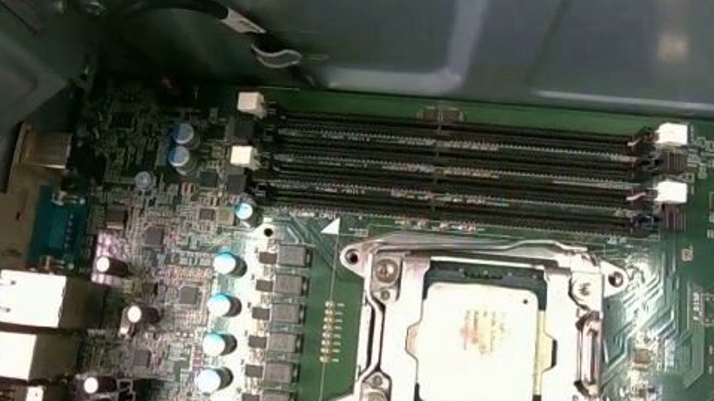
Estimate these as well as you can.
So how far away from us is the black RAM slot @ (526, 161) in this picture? 8.5 inches
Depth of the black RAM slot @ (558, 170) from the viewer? 8.4 inches
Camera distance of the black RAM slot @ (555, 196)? 8.4 inches
